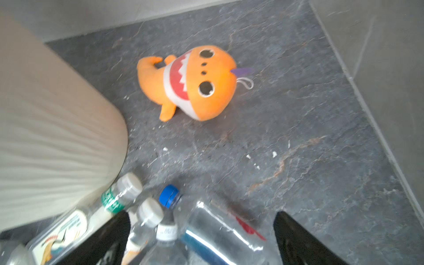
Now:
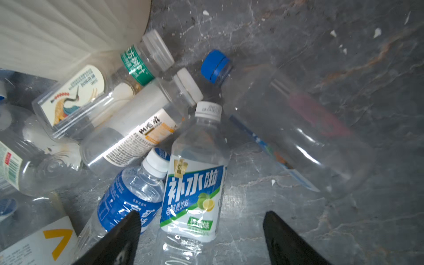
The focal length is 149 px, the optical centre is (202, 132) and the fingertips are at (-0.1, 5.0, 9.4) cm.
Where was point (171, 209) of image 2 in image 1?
out of view
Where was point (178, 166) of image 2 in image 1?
out of view
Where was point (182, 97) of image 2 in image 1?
[145, 225]
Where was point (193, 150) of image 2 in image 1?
out of view
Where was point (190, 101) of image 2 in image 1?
[151, 226]
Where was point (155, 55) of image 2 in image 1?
[125, 193]
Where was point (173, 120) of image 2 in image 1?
[137, 246]
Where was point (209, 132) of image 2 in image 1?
[167, 251]
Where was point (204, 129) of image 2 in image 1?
[162, 249]
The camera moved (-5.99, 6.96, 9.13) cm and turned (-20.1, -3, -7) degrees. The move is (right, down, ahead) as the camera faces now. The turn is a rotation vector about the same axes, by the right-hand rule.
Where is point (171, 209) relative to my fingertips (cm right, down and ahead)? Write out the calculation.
Same point in image 1: out of view, so can't triangulate
Depth ≈ 14.7 cm
Right of the camera ≈ -3.1 cm
Down from the camera ≈ 7.1 cm
Offset = (right, down, depth) − fingertips = (-3.1, 7.1, 14.7) − (-0.1, 5.0, 9.4) = (-3.0, 2.1, 5.3) cm
If I closed now, would that point be between the fingertips? no
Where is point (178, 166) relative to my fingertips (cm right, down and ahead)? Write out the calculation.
Same point in image 1: out of view, so can't triangulate
Depth ≈ 14.8 cm
Right of the camera ≈ -2.4 cm
Down from the camera ≈ 3.2 cm
Offset = (right, down, depth) − fingertips = (-2.4, 3.2, 14.8) − (-0.1, 5.0, 9.4) = (-2.3, -1.8, 5.4) cm
If I closed now, would that point be between the fingertips? no
